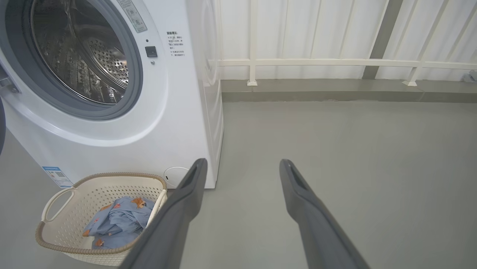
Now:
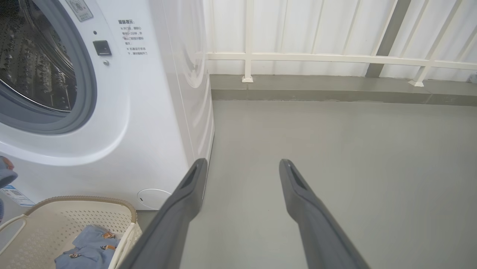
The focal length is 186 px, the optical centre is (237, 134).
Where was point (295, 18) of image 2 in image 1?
[294, 27]
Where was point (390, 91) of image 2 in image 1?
[384, 91]
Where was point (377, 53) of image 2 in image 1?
[370, 57]
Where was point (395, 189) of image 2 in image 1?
[386, 172]
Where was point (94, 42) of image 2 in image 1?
[146, 47]
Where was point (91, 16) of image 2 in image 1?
[146, 29]
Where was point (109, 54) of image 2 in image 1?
[156, 56]
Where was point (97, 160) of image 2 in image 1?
[135, 142]
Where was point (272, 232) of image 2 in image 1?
[277, 205]
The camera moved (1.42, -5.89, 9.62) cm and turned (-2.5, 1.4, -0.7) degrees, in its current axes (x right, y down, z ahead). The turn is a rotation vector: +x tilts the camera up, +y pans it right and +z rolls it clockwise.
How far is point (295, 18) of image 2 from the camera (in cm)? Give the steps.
In image 1: (294, 27)
Lens distortion: small
Corrected for the turn = (294, 27) rotated by (2.5, -1.4, 0.7) degrees = (292, 17)
Shift in x = 292 - 295 = -3 px, too small to triangulate
Estimated depth ~ 93.1 cm
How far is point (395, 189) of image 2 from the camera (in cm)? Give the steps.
In image 1: (386, 172)
Lens distortion: too large to triangulate
Estimated depth ~ 57.4 cm
